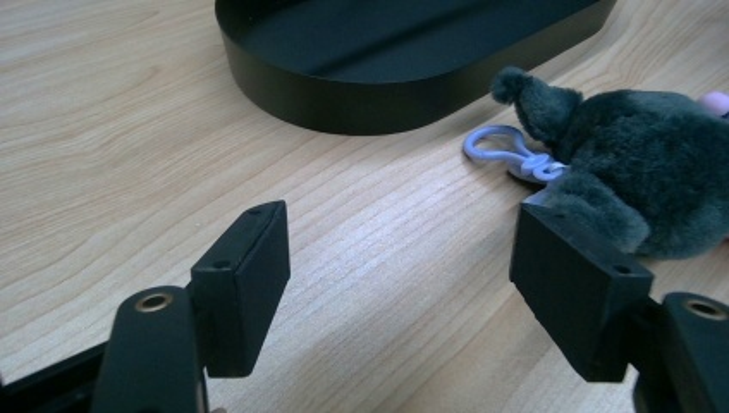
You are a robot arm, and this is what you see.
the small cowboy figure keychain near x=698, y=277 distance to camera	small cowboy figure keychain not visible
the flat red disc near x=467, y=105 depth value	no flat red disc visible
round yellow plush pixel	can't see any round yellow plush
